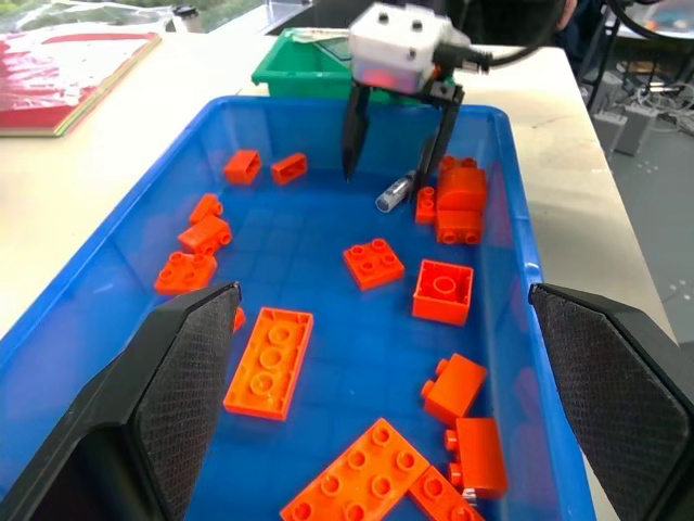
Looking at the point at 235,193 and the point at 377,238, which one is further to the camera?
the point at 235,193

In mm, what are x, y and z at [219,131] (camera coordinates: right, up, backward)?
(-105, 108, -348)

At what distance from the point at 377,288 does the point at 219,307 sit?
188 millimetres

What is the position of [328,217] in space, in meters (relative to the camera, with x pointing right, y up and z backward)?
(-0.015, 0.035, -0.324)

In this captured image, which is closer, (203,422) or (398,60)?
(203,422)

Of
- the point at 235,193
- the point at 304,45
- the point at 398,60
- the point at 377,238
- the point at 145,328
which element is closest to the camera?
the point at 145,328

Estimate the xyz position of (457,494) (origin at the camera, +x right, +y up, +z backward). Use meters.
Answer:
(0.045, -0.096, -0.177)

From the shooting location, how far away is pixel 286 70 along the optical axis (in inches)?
16.28

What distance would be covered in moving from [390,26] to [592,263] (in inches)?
7.92

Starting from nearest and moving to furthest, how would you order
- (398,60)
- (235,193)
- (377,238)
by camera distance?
(398,60)
(377,238)
(235,193)

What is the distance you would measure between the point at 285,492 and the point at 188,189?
0.213 metres

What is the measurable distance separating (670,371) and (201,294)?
0.268 ft

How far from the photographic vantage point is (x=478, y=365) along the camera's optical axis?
22.8 centimetres

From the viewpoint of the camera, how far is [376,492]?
0.178m

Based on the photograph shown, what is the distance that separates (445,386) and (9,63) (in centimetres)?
70.6

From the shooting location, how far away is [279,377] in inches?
8.85

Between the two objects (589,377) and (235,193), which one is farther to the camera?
(235,193)

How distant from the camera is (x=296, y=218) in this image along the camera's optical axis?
0.325m

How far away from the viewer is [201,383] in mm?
77

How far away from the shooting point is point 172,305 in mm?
80

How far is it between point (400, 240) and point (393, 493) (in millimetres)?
168

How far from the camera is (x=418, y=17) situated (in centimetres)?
23.2

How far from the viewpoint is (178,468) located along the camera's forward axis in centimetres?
6.7
